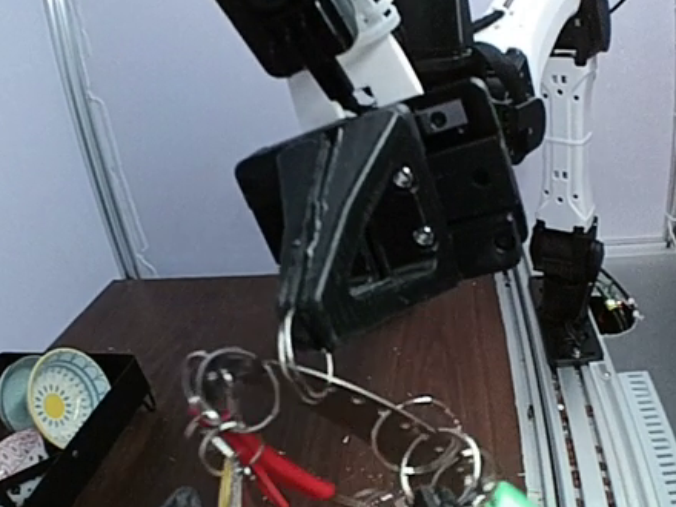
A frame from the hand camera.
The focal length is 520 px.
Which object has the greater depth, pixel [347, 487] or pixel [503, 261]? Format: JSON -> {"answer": "pixel [347, 487]"}
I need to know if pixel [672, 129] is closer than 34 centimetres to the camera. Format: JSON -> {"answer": false}
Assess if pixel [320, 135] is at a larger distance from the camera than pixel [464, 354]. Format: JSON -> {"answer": false}
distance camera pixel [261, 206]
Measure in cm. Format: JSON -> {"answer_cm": 19.3}
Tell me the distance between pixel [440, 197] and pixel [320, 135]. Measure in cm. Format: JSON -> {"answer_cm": 4.7}
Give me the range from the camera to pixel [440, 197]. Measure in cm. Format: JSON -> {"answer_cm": 18.0}
